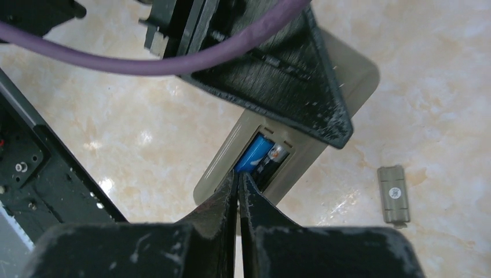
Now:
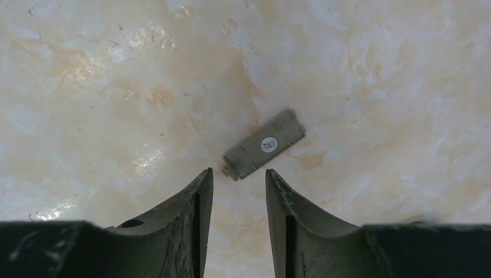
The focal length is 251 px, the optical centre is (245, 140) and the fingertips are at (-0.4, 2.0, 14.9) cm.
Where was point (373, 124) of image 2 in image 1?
[457, 138]
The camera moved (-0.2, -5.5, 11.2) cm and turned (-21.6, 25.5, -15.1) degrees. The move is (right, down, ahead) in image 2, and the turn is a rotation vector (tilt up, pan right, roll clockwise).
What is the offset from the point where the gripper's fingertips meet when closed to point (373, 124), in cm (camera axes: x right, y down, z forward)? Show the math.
In image 1: (457, 138)
Lens distortion: small
Corrected for the turn = (457, 138) rotated by (21.6, -25.5, 15.1) degrees = (321, 83)
Shift in x = 321 − 373 = -52 px
Pixels from centre = 321 − 245 = 76 px
Depth = (focal length × move right − pixels from centre × move ahead) / shift = (251 × (-0.2) − 76 × 11.2) / (-52) = (-50.2 − 851.2) / (-52) = -901.4 / (-52) = 17.3 cm
Right of the camera = (x − centre x) × depth / focal length = (373 − 245) × 17.3 / 251 = 8.8 cm
Down from the camera = (y − centre y) × depth / focal length = (124 − 140) × 17.3 / 251 = -1.1 cm
From the fingertips = (right, down, depth) − fingertips = (8.8, -1.1, 17.3) − (-0.4, 2.0, 14.9) = (9.2, -3.1, 2.4) cm
Between the fingers? no
